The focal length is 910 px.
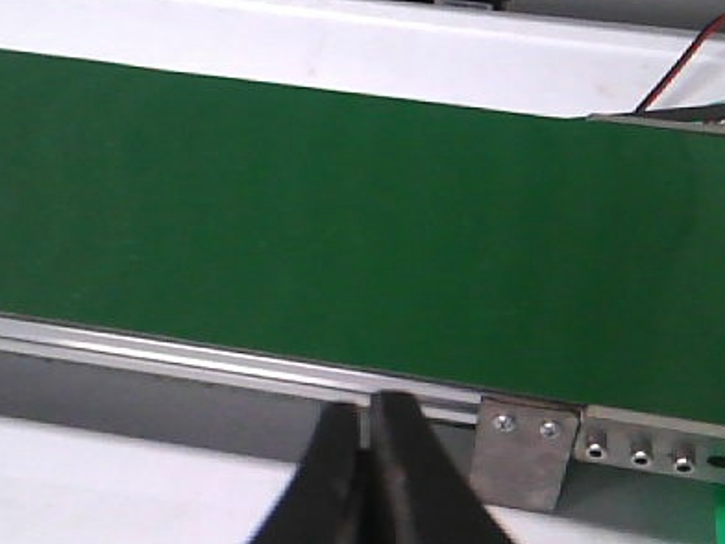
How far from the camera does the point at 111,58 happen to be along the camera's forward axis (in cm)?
54.1

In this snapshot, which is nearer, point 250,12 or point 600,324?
point 600,324

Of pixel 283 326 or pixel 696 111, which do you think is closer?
pixel 283 326

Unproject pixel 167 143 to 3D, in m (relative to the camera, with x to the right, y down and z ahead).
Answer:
(-0.084, -0.055, 0.390)

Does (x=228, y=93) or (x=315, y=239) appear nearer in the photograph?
(x=315, y=239)

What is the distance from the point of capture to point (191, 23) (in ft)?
1.849

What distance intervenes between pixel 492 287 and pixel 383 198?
0.061 m

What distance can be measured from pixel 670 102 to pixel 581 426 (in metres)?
0.276

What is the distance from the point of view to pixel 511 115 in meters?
0.403

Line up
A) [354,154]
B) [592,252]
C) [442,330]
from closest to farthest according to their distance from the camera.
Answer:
[442,330] → [592,252] → [354,154]

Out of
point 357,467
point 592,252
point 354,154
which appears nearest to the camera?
point 357,467

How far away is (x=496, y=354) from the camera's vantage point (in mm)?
322

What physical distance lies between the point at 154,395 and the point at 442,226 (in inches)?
5.08

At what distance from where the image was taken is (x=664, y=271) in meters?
0.346

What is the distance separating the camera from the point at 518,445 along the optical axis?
0.325m

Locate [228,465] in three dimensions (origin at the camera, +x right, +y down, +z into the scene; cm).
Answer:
(-5.4, 7.7, 37.1)

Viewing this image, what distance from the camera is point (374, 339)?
325 mm

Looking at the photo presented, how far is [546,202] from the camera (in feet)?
1.211

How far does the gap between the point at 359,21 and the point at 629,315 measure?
0.307 metres

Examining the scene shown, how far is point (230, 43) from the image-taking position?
0.552 metres

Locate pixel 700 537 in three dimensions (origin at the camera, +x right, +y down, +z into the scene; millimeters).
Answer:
(127, 100, 353)

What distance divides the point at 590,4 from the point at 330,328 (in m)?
0.339

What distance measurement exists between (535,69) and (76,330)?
32.3 cm
